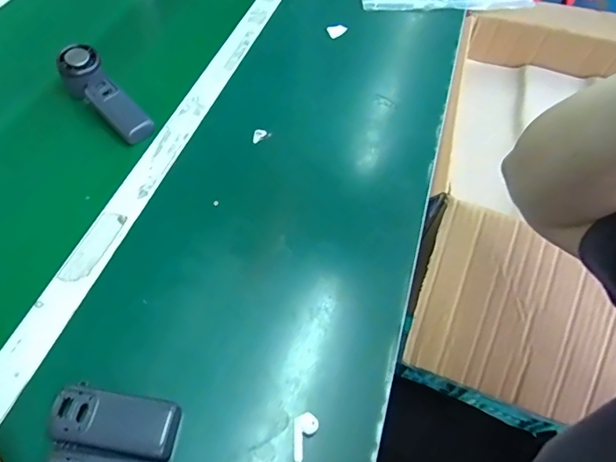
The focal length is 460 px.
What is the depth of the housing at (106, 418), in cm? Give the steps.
Endpoints: (51, 410), (176, 434)
Actual span ≈ 10.5 cm
Span in the image = √((176 - 51)² + (434 - 410)²) = 127 px
Distance from the camera = focal length × actual span / span in the image = 460 × 10.5 / 127 = 38.0 cm
